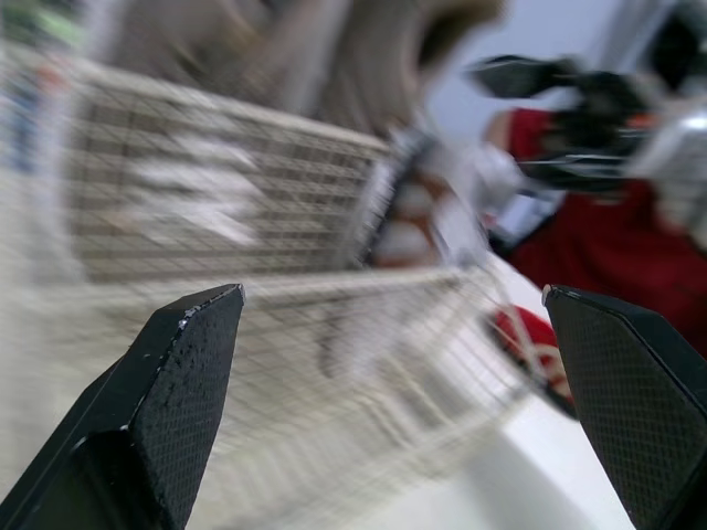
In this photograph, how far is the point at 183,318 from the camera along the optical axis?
0.236ft

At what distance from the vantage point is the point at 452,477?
0.310 m

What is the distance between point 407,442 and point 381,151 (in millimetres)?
206

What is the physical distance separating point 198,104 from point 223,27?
3.2 centimetres

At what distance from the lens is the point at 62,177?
185 mm

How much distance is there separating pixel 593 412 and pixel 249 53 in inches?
6.92

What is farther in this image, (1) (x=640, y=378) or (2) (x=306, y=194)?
(2) (x=306, y=194)

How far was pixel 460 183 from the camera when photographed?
0.820 ft

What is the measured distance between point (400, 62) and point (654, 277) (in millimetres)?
809

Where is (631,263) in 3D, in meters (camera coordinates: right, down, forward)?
(0.530, -0.004, 0.828)

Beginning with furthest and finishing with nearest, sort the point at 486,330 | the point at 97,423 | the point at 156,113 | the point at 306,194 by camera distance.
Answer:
the point at 486,330 → the point at 306,194 → the point at 156,113 → the point at 97,423

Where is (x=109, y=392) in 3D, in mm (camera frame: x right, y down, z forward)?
(-34, 18, 60)

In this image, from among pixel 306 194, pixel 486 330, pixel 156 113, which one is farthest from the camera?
pixel 486 330

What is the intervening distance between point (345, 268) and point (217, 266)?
0.247 feet

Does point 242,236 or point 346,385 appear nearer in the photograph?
point 242,236

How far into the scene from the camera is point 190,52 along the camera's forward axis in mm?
169

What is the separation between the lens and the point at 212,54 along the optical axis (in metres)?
0.172

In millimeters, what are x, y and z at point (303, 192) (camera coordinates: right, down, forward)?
(-30, -42, 251)

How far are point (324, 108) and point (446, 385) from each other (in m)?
0.264

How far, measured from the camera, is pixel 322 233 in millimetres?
273

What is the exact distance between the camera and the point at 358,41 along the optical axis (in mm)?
226

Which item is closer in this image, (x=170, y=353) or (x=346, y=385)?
(x=170, y=353)

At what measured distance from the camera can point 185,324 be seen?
2.79 inches
